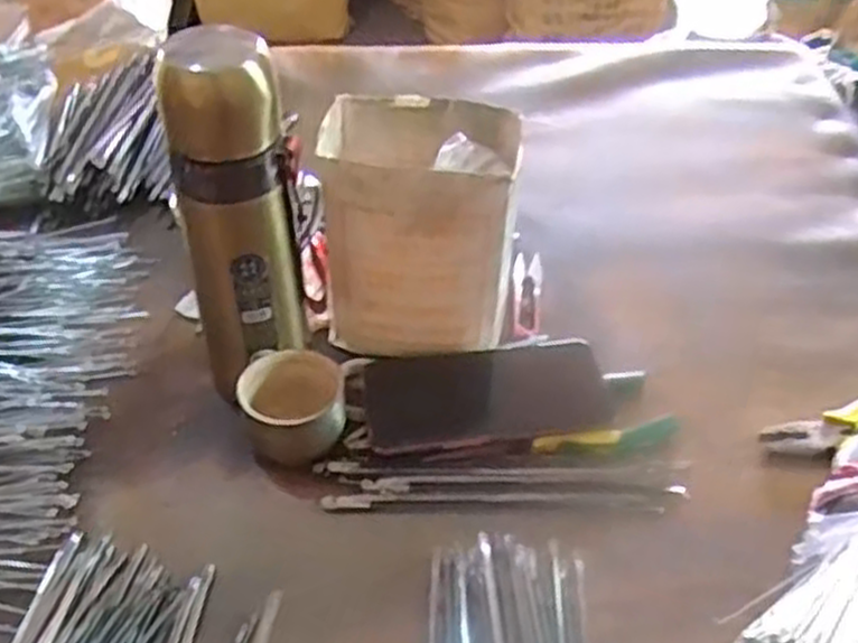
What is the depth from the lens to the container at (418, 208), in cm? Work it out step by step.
Edge pixels: (418, 95), (418, 354)
True span across the line of sight ≈ 17.4 cm
Apparent span = 354 - 95 = 259 px
Focal length ≈ 890 px
Depth = focal length × true span / apparent span = 890 × 17.4 / 259 = 59.8 cm
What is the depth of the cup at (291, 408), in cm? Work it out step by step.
Edge pixels: (292, 349), (292, 466)
True span across the line of sight ≈ 7.3 cm
Apparent span = 466 - 349 = 117 px
Depth = focal length × true span / apparent span = 890 × 7.3 / 117 = 55.5 cm
